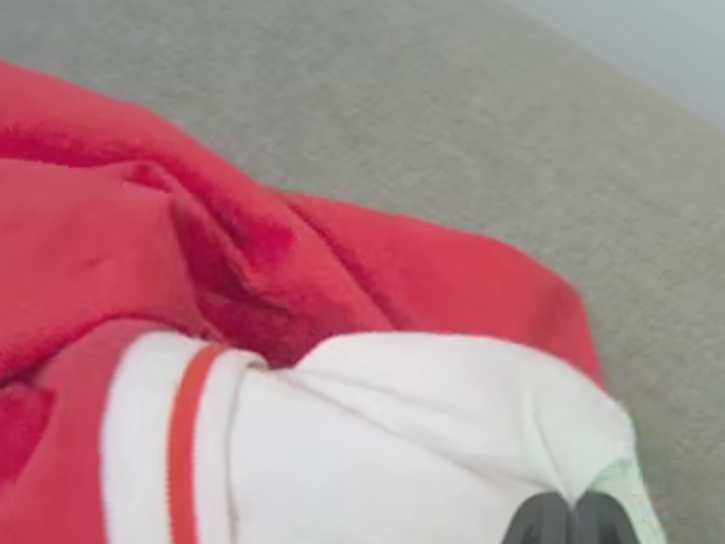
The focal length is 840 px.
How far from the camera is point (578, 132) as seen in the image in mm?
323

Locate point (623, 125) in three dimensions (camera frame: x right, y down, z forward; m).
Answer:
(0.103, -0.059, 0.332)

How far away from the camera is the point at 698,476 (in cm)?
22.4

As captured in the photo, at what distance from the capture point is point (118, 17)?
0.363m

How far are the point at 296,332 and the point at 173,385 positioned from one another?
0.066 m

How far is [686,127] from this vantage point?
1.114ft

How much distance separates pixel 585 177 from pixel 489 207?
0.134ft

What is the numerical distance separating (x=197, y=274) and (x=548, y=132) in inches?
6.55

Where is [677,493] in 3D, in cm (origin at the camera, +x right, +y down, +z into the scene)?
(8.7, 6.2, 22.1)

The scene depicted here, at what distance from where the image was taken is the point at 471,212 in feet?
0.955

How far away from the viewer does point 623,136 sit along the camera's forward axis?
0.326 metres

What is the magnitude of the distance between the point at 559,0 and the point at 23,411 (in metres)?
0.443

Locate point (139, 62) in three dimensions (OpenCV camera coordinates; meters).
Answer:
(-0.079, -0.075, 0.345)

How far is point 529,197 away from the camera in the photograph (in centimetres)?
29.8

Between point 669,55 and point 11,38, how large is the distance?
33.1 cm

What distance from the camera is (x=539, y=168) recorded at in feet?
1.010

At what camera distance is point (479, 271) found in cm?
21.7
